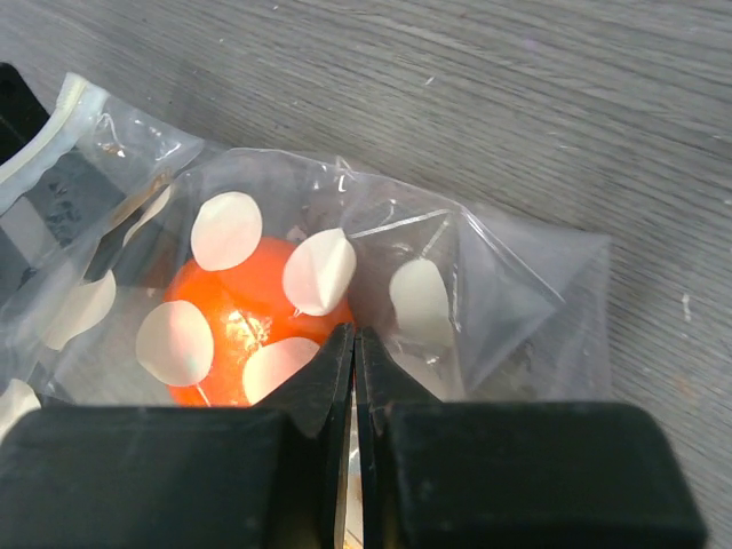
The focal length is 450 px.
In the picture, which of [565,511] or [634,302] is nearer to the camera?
[565,511]

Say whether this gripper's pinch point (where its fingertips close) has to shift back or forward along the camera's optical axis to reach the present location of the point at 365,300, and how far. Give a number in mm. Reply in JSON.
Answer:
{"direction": "forward", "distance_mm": 21}

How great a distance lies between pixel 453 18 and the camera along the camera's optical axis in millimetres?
153

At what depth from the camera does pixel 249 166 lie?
192 millimetres

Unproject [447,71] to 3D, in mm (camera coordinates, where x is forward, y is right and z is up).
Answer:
(157, 31, 73)

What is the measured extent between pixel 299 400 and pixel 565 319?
0.331 feet

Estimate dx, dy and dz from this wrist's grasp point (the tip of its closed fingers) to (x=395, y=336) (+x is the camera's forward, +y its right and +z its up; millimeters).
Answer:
(16, 15, -3)

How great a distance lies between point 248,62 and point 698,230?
18.3 cm

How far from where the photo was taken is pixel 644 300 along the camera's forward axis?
13.5cm

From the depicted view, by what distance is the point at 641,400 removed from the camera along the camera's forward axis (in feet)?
0.45

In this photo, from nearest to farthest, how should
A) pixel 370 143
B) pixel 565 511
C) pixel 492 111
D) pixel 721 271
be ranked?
pixel 565 511, pixel 721 271, pixel 492 111, pixel 370 143

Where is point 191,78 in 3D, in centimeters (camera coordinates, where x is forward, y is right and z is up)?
(21.7, -8.2, 9.8)

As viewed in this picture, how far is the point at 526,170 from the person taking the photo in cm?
14.8

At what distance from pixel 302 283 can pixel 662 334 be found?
0.11 m

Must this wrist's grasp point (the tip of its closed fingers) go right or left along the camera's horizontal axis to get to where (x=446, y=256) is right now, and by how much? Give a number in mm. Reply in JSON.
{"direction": "right", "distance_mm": 33}

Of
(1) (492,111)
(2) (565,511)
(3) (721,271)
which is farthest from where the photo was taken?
(1) (492,111)

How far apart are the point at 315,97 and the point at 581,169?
10.6 centimetres

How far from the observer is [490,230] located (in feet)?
0.51

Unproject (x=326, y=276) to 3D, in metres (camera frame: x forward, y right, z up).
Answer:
(0.147, -0.011, 0.001)

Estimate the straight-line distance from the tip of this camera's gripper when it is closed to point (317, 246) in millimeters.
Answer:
31

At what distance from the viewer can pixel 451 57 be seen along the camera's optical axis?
0.15 m

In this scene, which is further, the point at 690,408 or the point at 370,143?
the point at 370,143

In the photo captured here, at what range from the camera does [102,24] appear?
0.24m

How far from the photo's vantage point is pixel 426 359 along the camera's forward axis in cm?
16.4

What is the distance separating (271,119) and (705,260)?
0.546ft

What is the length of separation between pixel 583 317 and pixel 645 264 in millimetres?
24
